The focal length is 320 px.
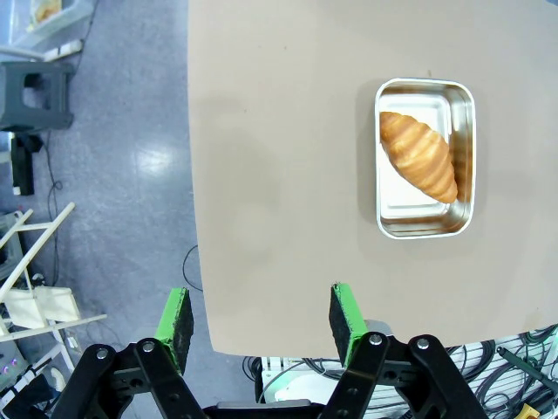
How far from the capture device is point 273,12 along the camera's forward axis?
34.8 cm

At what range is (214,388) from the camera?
5.329 feet

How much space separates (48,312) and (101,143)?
104.6 cm

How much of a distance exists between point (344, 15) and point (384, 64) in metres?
0.082

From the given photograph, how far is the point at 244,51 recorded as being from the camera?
0.366 metres

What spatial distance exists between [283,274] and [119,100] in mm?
1285

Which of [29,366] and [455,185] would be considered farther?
[29,366]

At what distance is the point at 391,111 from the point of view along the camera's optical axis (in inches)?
14.38

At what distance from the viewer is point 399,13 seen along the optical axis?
1.081 feet

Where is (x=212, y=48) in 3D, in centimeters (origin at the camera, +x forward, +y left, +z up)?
(36.8, 7.8, 21.8)

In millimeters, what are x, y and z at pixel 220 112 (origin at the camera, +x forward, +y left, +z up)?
(389, 67, 133)

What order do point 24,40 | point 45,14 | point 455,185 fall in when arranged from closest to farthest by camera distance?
point 455,185
point 45,14
point 24,40

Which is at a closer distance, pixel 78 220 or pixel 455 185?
pixel 455 185

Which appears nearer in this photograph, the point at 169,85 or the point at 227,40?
the point at 227,40

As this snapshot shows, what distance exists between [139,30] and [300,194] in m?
1.321

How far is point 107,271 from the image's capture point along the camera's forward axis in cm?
153.5

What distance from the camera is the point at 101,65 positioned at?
1256 mm

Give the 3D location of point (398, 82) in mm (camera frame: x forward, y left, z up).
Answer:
(328, -148, 156)

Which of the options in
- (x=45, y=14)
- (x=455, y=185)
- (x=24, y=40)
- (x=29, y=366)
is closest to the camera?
(x=455, y=185)

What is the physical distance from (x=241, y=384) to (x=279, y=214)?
59.87 inches

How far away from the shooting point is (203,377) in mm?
1612

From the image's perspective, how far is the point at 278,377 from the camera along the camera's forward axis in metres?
0.607

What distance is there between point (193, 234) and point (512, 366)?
1337 millimetres
